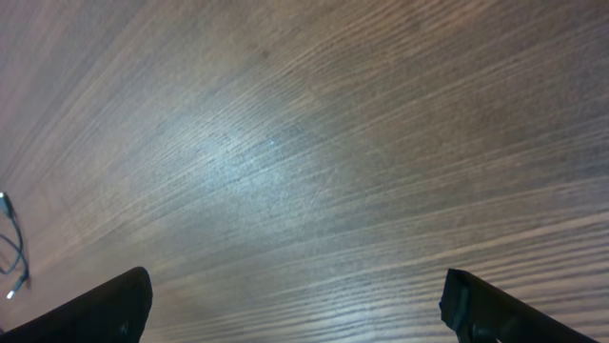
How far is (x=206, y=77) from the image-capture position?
9.78 inches

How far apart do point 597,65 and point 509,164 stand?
0.058m

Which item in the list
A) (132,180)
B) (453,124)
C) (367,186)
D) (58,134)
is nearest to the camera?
(453,124)

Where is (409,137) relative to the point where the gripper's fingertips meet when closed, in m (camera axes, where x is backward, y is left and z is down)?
(-0.094, -0.067, -0.055)

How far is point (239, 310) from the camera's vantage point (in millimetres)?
285

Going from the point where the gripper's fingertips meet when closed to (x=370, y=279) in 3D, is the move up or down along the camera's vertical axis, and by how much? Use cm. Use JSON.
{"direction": "down", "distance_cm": 4.3}

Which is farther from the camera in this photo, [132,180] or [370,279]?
[132,180]

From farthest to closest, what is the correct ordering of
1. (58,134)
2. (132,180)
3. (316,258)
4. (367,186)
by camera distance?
1. (58,134)
2. (132,180)
3. (316,258)
4. (367,186)

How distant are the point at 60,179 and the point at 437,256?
43.0cm

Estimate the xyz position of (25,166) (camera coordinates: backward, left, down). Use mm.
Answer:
(-413, 373, -6)

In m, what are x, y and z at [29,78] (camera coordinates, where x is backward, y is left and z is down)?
(-0.365, 0.324, -0.110)

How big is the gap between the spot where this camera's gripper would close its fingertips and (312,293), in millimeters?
163

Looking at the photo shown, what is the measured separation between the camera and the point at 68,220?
1.280ft

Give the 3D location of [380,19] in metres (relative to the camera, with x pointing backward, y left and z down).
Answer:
(-0.183, -0.047, -0.090)

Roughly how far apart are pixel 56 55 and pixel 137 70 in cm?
13.1

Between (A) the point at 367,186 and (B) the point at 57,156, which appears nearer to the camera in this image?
(A) the point at 367,186

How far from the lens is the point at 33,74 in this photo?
360 millimetres

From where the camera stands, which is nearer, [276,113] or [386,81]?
[386,81]

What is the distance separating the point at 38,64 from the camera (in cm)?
35.1

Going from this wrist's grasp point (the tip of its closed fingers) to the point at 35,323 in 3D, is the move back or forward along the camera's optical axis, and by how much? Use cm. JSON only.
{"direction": "back", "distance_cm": 3.5}

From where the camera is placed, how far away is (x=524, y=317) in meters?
0.065

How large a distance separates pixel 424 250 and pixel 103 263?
14.65 inches

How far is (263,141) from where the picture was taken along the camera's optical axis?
236 millimetres

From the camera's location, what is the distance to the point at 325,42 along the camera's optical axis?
0.656 ft

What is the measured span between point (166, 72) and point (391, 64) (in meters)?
0.192

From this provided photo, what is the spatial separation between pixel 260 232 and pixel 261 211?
2.0cm

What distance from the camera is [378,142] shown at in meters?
0.198
